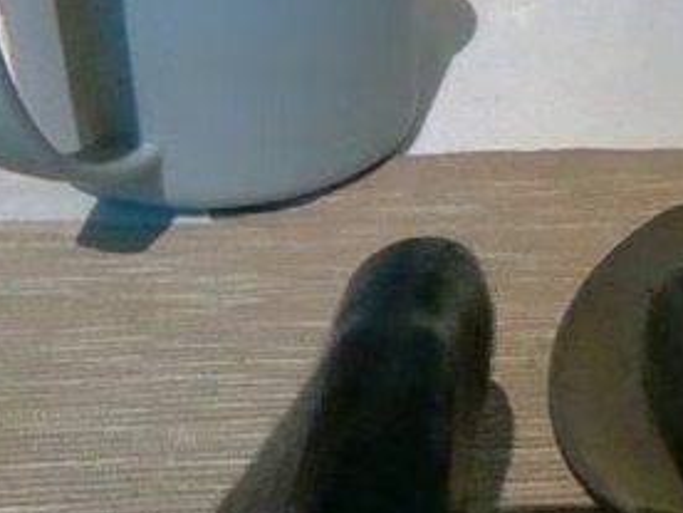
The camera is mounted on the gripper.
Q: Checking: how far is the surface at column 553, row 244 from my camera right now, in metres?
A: 0.170 m.
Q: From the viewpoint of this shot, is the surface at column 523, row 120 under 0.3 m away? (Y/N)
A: Y.
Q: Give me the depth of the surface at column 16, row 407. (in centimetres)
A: 14.9 cm.
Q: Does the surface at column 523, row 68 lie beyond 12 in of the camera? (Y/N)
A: N.
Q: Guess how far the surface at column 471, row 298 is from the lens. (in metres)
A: 0.098 m.
